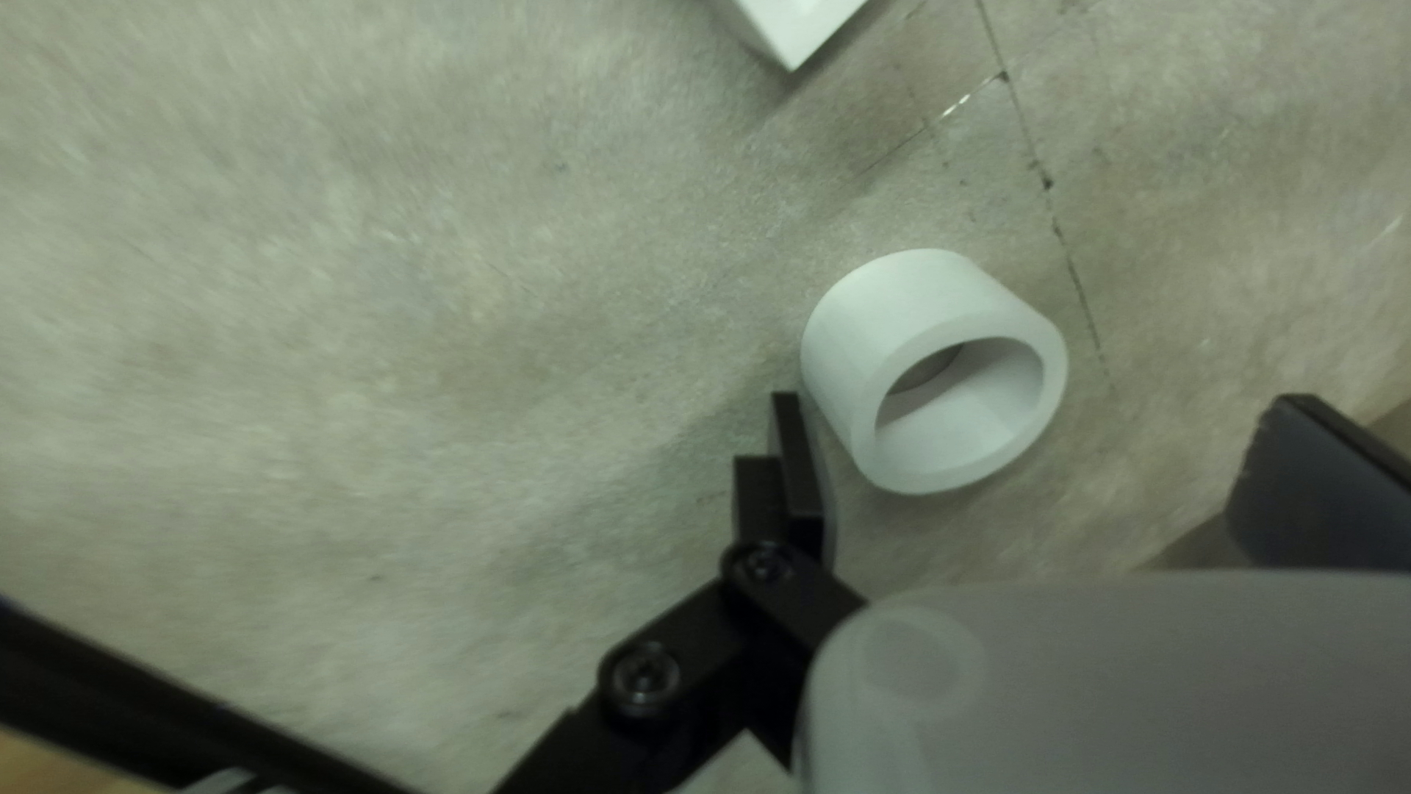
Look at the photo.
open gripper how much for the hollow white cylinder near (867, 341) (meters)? Roughly 0.062 meters
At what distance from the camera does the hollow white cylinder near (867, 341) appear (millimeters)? Roughly 212 millimeters
